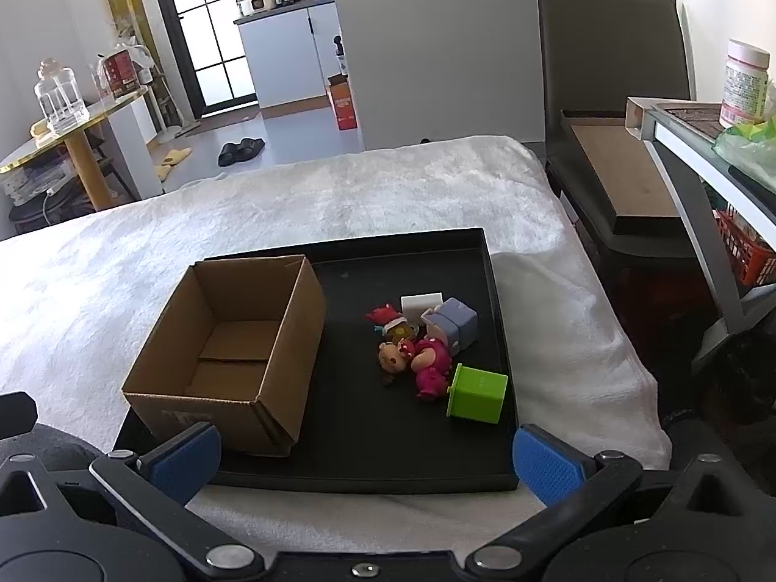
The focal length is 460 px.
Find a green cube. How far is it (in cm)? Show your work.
Position in the image: (477, 394)
Endpoints: (448, 389), (504, 401)
Apparent size = √((504 - 448)² + (401 - 389)²) = 57 px
Real size ≈ 4.7 cm
Depth = focal length · real size / apparent size = 460 · 4.7 / 57 = 37.9 cm
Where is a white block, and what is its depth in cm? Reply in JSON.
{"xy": [421, 301], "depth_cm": 45.9}
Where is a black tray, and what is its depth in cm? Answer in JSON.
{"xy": [352, 464], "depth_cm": 37.2}
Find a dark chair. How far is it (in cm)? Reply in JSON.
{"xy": [615, 98], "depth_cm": 76.0}
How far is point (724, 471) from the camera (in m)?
0.066
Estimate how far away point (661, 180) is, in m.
0.608
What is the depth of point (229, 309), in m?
0.514
